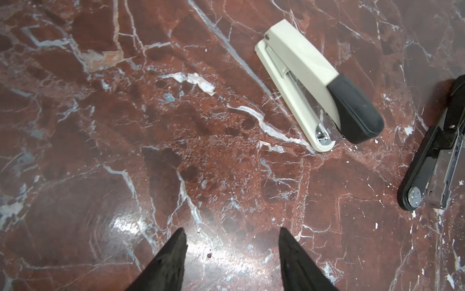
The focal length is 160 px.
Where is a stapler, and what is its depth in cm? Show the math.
Pixel: (294, 63)
Opposite edges: (266, 32), (357, 143)
Size in pixels = √((357 − 266)² + (143 − 32)²) = 144 px
Physical size ≈ 14.3 cm
Distance = focal length × physical size / size in pixels = 160 × 14.3 / 144 = 15.9 cm
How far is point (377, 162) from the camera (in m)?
0.243
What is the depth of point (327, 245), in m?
0.207
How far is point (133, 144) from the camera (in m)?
0.155
